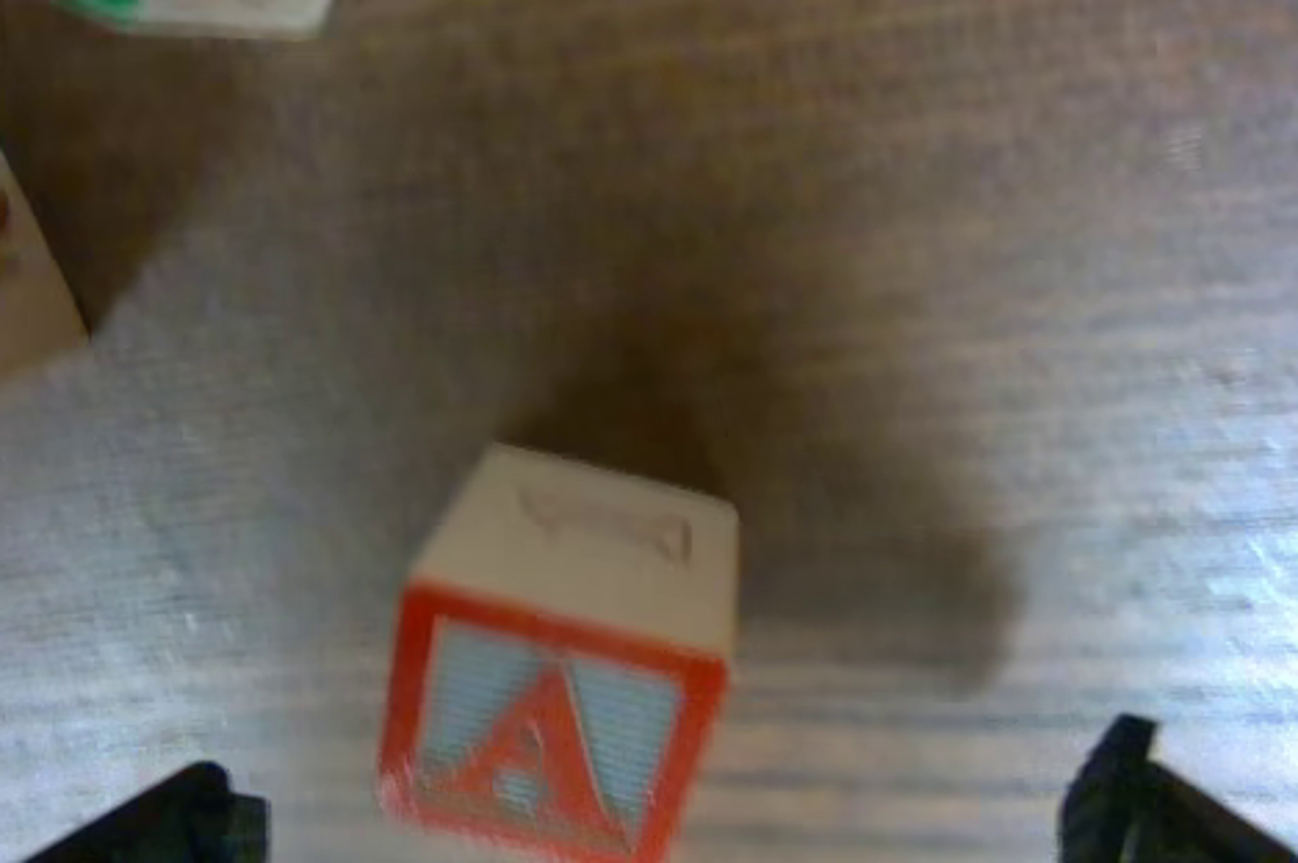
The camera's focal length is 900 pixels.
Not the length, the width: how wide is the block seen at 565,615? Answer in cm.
Approximately 2.9 cm
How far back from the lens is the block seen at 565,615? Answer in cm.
Approximately 7.8 cm
